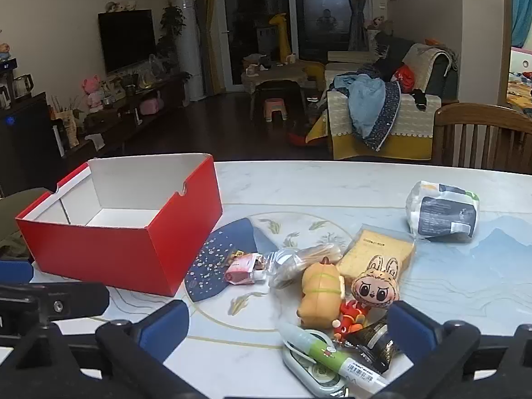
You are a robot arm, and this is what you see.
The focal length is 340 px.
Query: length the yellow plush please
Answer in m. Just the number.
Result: 0.074
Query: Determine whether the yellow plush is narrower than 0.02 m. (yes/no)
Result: no
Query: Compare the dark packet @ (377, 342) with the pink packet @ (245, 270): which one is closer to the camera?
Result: dark packet
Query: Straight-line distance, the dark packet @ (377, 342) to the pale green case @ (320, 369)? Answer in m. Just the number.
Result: 0.061
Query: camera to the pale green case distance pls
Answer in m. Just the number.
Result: 0.304
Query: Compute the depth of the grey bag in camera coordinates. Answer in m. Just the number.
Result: 0.468
